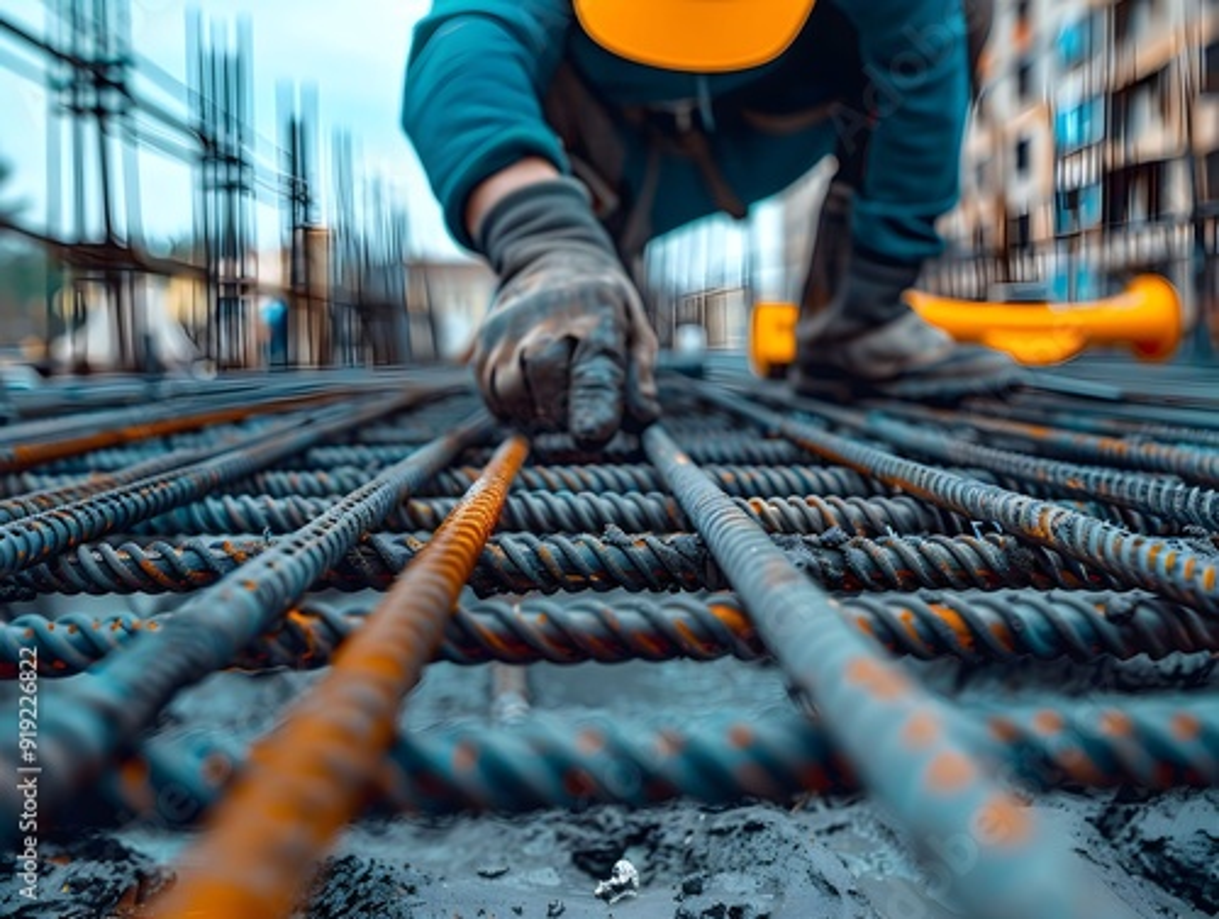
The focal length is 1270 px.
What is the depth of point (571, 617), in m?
0.542
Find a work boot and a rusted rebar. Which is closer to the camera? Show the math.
Work boot: at (888, 344), depth ≈ 131.4 cm
Rusted rebar: at (335, 734), depth ≈ 41.7 cm
Comparison: 41.7 < 131.4
Closer: rusted rebar
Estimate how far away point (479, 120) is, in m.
0.972
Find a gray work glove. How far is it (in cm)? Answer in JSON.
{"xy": [561, 320], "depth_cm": 84.4}
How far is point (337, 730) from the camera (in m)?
0.418
